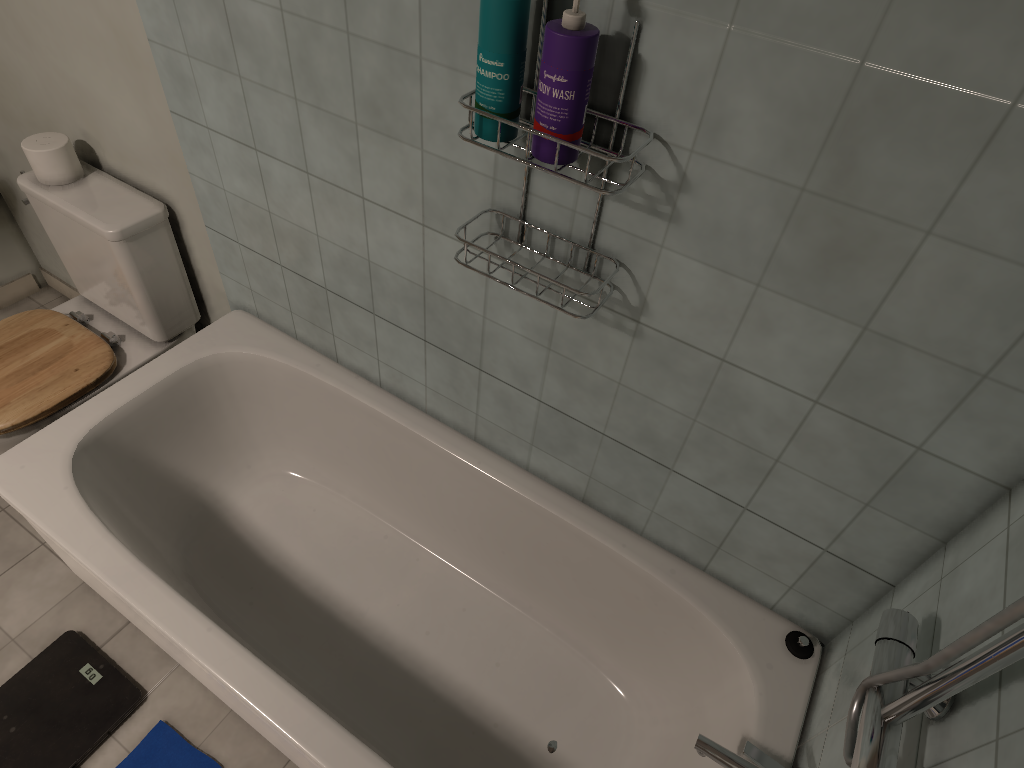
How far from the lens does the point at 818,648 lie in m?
1.246

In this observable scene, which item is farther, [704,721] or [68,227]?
[68,227]

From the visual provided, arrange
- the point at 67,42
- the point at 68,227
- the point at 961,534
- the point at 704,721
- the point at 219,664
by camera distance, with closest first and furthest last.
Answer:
the point at 961,534 → the point at 219,664 → the point at 704,721 → the point at 67,42 → the point at 68,227

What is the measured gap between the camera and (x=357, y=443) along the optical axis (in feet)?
5.644

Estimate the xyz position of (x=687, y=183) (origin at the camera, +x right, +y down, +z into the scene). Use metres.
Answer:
(0.241, -0.276, 0.852)

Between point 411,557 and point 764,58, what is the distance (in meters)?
1.473

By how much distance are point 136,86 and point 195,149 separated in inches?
7.53

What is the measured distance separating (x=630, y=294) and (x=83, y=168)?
163.0cm

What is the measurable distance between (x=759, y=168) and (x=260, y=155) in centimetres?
103.0

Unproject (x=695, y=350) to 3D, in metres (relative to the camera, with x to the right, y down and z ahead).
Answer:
(0.299, -0.055, 1.010)

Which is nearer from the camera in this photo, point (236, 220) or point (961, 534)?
point (961, 534)

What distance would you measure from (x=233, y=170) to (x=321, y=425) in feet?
2.311

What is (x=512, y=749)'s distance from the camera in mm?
1450

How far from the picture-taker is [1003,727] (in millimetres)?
630

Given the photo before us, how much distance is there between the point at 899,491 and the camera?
958 millimetres

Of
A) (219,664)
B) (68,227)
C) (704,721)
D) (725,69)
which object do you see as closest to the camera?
(725,69)

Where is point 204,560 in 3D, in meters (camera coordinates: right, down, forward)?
(-0.839, 0.482, 1.692)

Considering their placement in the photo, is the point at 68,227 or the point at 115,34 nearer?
the point at 115,34

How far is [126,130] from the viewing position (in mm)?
1566

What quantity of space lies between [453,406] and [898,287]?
96.3 centimetres

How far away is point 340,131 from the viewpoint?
3.785 ft

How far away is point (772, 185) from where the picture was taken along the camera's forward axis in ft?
2.602

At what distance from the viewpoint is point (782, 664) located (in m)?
1.217
